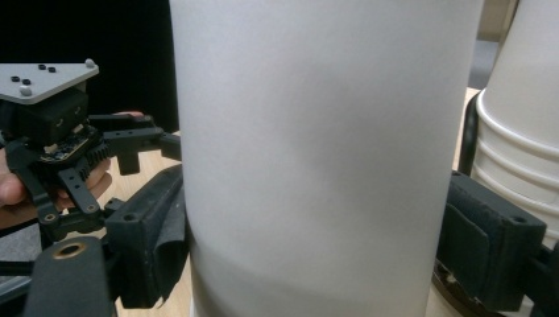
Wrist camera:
(1) How big is the depth gap between the stacked cups located at column 520, row 132 and the held cup located at column 322, row 152? Give it in mm. Number only.
Solution: 77
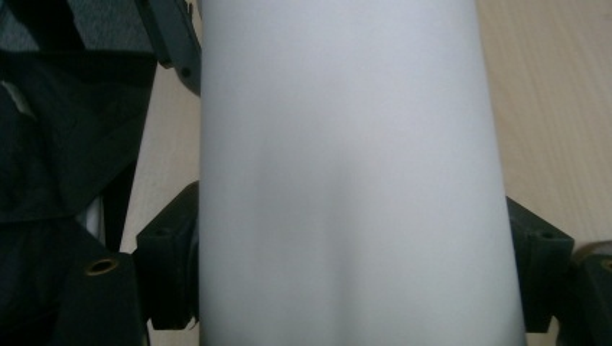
(2) How big is the depth gap between point column 588, row 186 and point column 498, row 244? Give it in mm. Number only.
Solution: 160
